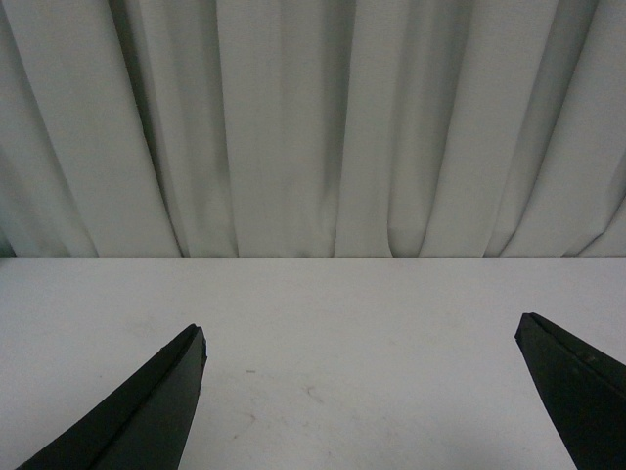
Say the depth of point column 372, row 169. Report lengths in cm. Round it. Just the number. 49
Camera-to-point column 10, row 333 range, in cm? Round it. Just the number. 46
Work out how far point column 44, row 268 is from the camera's viewpoint. Report lengths in cm. Round it. Just the number. 58
What depth does the camera see point column 579, row 354 at, in cm? Round it. Just the number. 8
Estimate the camera's range to point column 166, row 327. Report lengths in cm. Round it. Just the number. 47
distance from point column 181, row 351 to point column 44, row 268, in cm? Round it. Just the number. 61
Report the point-to-point distance between point column 166, row 327 and point column 605, row 384. Report lengths in cm. Round it. Just the number. 47
Checking: how far is point column 181, row 351 from my camera right now, in cm? Round it. Just the number. 9
